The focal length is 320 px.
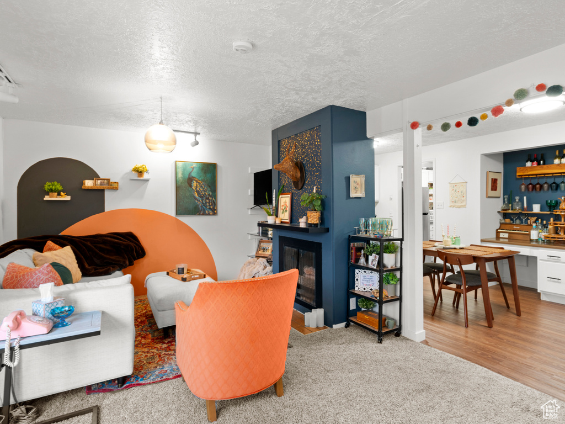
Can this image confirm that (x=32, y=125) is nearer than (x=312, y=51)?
No

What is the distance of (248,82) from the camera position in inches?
117

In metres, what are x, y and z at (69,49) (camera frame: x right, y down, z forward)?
(-1.56, -1.18, 2.33)

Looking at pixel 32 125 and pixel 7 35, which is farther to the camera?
pixel 32 125

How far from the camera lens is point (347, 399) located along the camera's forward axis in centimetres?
220

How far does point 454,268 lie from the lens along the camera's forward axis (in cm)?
576

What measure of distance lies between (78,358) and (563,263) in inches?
216

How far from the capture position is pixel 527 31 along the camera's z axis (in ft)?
6.75

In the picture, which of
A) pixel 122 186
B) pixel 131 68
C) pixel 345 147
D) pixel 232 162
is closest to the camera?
pixel 131 68

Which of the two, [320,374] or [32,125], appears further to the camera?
[32,125]

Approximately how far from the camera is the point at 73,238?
4266 mm

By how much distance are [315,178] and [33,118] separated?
3747 millimetres

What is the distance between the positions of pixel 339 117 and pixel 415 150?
92 centimetres

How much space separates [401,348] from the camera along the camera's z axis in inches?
119

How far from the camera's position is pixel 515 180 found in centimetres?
544

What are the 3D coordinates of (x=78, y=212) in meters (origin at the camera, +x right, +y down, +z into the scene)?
(-2.92, 0.00, 4.56)

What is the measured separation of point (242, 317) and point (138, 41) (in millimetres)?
1984

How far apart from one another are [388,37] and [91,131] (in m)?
4.28

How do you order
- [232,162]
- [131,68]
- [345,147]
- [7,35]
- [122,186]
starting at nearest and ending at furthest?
[7,35] < [131,68] < [345,147] < [122,186] < [232,162]

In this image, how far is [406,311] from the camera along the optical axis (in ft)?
10.9

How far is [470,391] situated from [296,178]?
2.71 m

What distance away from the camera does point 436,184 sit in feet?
19.5

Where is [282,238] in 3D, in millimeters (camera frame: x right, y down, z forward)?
(4, 368, 4492)
